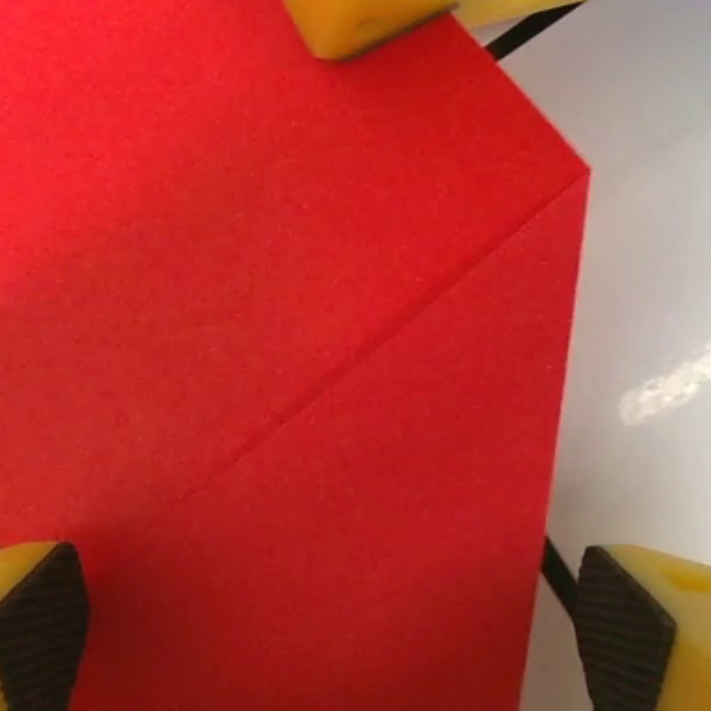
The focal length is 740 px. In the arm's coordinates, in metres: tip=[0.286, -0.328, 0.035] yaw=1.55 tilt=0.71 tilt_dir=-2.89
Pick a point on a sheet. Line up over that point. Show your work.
Sheet: at (193, 288)
Where the gripper would land: (344, 569)
Gap right in the image ≈ -0.019 m
Gap up in the image ≈ 0.039 m
Image right, in the arm's axes = (cos(yaw), sin(yaw)) = (cos(1.55), sin(1.55)) = (0.021, 1.000)
Image up, in the arm's axes = (-sin(yaw), cos(yaw)) = (-1.000, 0.021)
Move = gap right × image right + gap up × image up = -0.019 × (0.021, 1.000) + 0.039 × (-1.000, 0.021) = (-0.039, -0.018) m
Goal = tip + move = (0.286, -0.328) + (-0.039, -0.018) = (0.247, -0.346) m
Length of the move = √((-0.039)² + (-0.018)²) = 0.043 m
Lined up before moving (within 0.02 m)? 0.043 ≥ 0.02, so no
